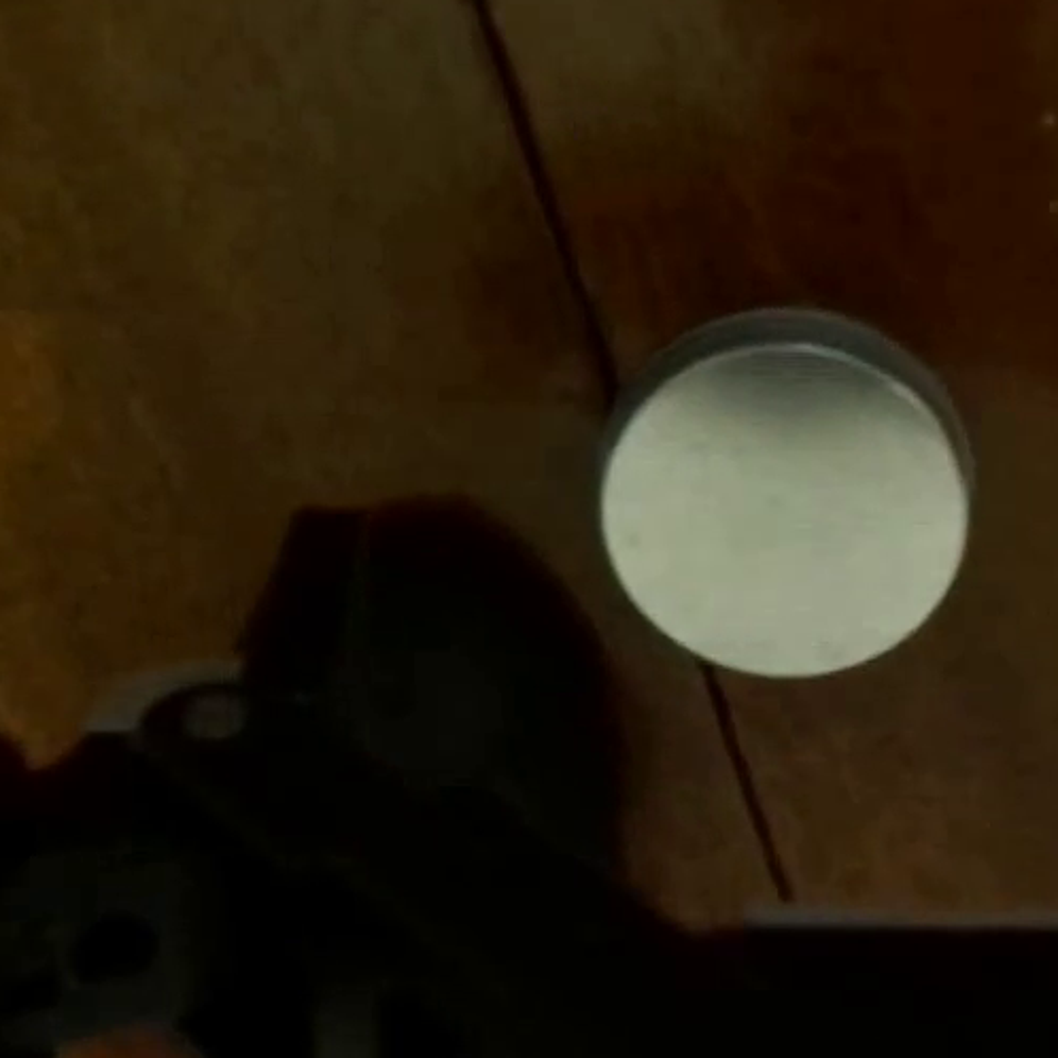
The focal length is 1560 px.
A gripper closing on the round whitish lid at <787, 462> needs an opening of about 0.04 m.
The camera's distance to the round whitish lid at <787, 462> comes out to 0.18 m.
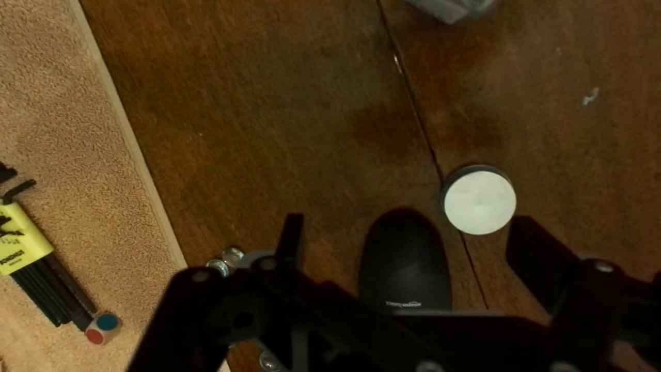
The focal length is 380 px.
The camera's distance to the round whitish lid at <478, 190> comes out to 0.23 m.
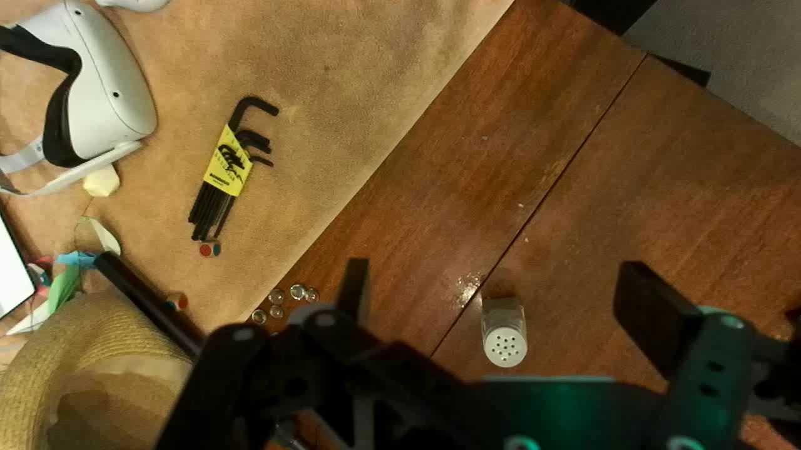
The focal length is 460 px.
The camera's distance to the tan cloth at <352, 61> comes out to 0.53 m.
